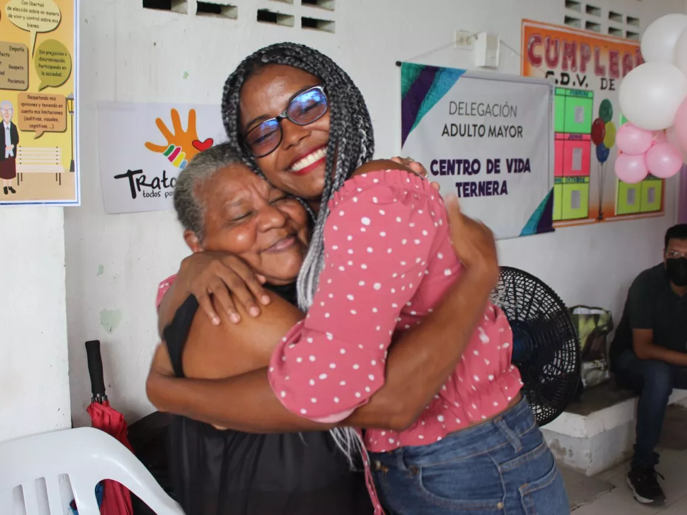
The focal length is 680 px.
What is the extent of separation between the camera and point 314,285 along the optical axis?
4.06ft

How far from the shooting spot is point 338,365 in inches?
38.2

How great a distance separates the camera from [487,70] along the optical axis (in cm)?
374

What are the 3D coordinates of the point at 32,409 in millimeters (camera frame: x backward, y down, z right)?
(-2081, 467, -952)

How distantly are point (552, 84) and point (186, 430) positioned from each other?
3.46 meters

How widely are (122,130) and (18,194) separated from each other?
1.95 ft

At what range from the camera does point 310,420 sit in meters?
1.05

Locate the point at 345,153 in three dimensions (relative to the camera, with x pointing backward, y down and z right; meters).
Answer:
(-1.29, -0.20, 0.00)

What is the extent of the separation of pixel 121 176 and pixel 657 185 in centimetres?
400

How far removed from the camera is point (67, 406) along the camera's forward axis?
2156 mm

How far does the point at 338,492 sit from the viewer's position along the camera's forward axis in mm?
1325

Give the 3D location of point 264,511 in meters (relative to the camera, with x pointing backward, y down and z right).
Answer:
(-1.28, 0.48, -0.15)

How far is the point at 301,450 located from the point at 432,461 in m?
0.25

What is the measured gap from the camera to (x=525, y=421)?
4.47ft

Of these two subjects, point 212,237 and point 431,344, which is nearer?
point 431,344

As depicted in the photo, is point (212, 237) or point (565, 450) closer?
point (212, 237)

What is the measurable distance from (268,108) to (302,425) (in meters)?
0.61

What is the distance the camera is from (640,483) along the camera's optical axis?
11.6 ft

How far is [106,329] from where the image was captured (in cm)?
255

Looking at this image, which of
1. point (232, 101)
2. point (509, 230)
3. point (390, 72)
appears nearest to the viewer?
point (232, 101)

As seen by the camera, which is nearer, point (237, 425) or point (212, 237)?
point (237, 425)

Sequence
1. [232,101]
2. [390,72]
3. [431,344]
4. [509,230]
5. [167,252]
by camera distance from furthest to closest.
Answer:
[509,230] → [390,72] → [167,252] → [232,101] → [431,344]

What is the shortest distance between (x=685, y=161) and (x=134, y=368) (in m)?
2.71
